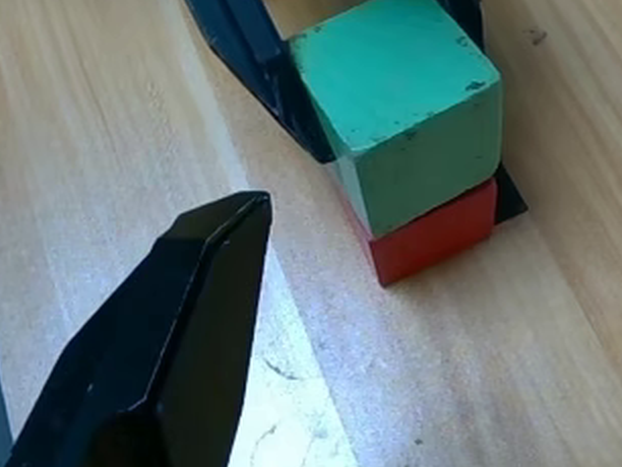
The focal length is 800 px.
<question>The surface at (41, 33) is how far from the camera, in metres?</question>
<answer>Maybe 0.323 metres.</answer>
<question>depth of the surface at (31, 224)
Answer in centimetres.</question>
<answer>Roughly 28.8 centimetres.</answer>
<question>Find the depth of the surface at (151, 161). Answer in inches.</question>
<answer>Maybe 11.4 inches.</answer>
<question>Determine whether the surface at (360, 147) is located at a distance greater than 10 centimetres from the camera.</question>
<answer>yes</answer>
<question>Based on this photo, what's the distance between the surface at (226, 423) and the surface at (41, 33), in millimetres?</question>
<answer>It comes to 253 millimetres.</answer>
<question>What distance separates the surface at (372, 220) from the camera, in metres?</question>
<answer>Estimated at 0.207 metres.</answer>
